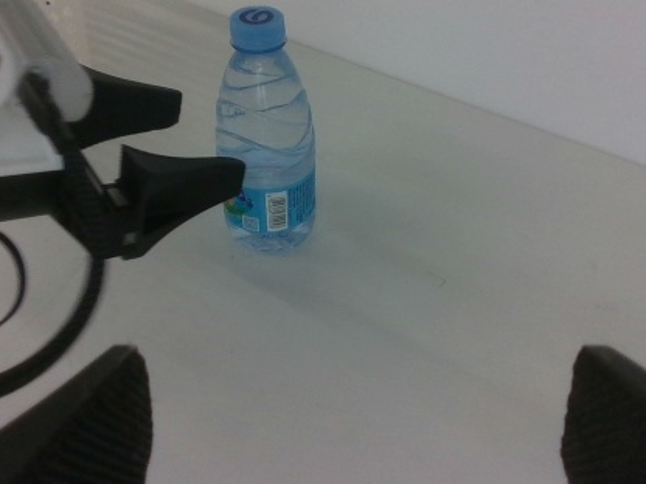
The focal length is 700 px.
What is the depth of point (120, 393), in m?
0.101
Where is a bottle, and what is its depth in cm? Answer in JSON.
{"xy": [264, 109], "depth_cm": 40.2}
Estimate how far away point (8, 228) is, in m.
0.516
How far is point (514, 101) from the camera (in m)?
0.615
